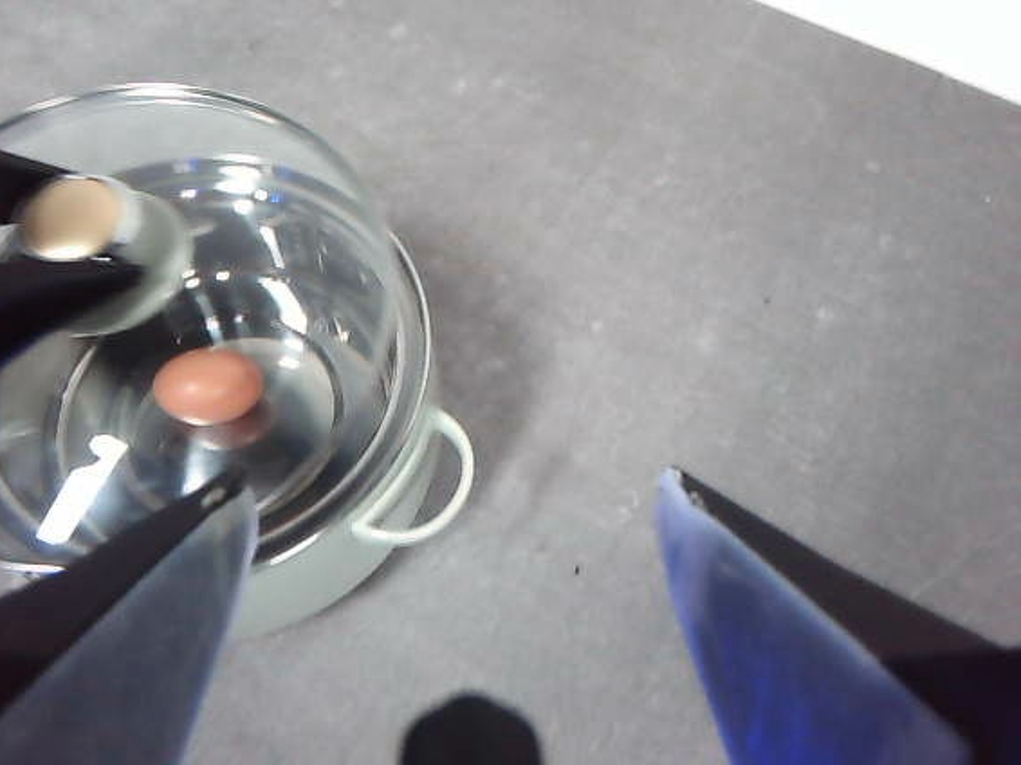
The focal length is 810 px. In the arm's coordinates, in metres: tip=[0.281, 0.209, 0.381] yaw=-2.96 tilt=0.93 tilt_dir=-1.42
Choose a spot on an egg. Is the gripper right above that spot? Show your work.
Egg: at (211, 388)
Going straight down, the gripper lands at: (414, 730)
Offset right in the image ≈ -0.118 m
Offset up in the image ≈ 0.158 m
Image right, in the arm's axes = (cos(yaw), sin(yaw)) = (cos(-2.96), sin(-2.96)) = (-0.984, -0.181)
Image up, in the arm's axes = (-sin(yaw), cos(yaw)) = (0.181, -0.984)
Move = offset right * image right + offset up * image up = -0.118 * (-0.984, -0.181) + 0.158 * (0.181, -0.984) = (0.145, -0.134) m
New position = tip + move = (0.281, 0.209) + (0.145, -0.134) = (0.426, 0.075) m
Distance to move = sqrt(0.145^2 + (-0.134)^2) = 0.197 m
Lined up (within 0.02 m)? 0.197 >= 0.02, so no
